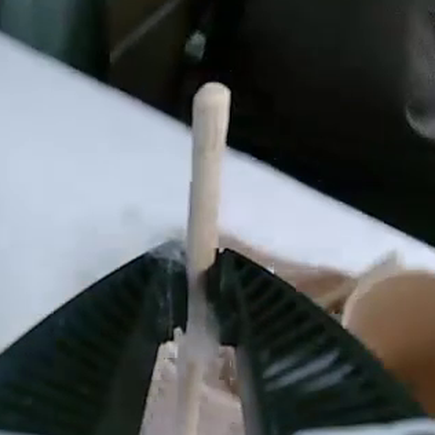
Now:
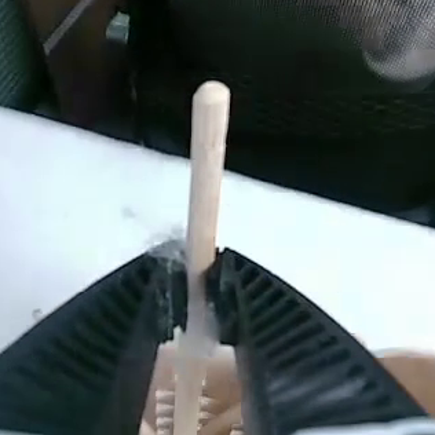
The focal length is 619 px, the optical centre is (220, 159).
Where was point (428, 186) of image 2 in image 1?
out of view
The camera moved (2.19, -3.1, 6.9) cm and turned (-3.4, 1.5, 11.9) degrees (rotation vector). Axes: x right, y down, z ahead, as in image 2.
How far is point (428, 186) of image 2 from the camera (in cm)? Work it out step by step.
Match in image 1: out of view, so can't triangulate
Depth ~ 66.7 cm
